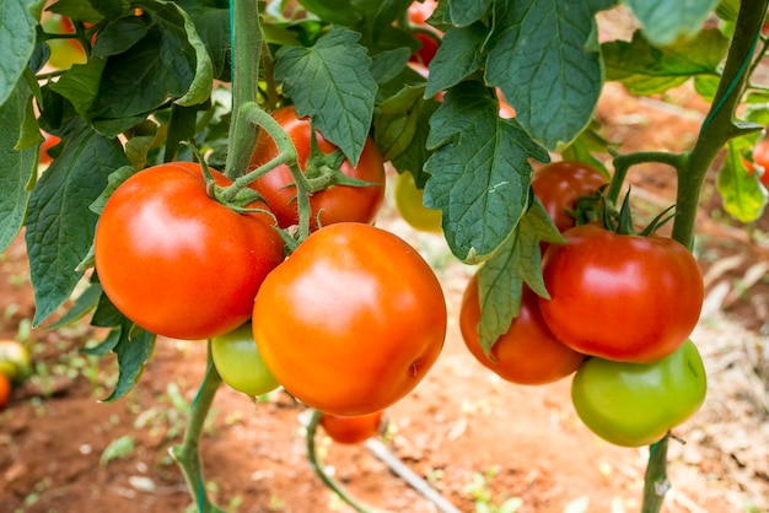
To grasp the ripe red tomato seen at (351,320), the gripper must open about 7.3cm.
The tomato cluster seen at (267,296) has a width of 14.4cm.
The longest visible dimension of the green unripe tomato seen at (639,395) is 6.7cm.
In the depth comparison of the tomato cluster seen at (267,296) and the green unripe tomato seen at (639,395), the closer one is the tomato cluster.
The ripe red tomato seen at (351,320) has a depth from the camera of 42.9cm.
